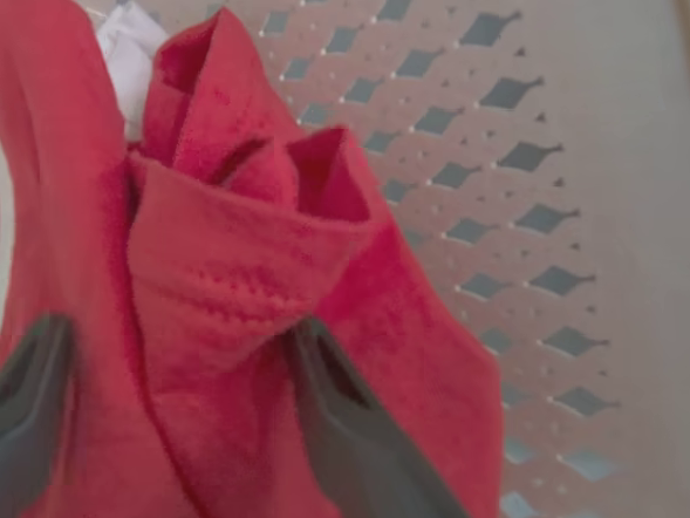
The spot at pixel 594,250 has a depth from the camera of 0.106 m.
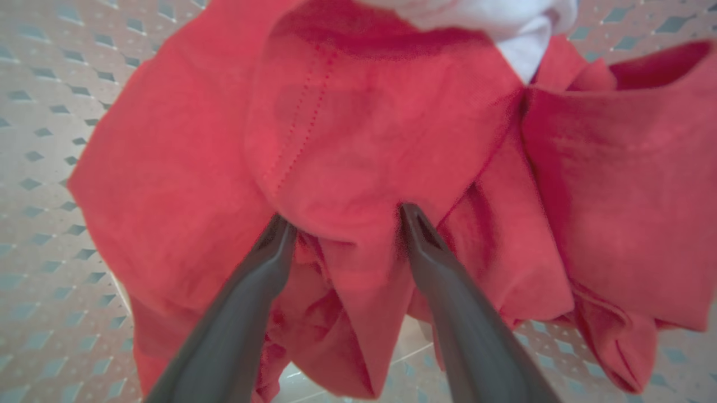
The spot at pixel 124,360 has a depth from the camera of 0.126 m.
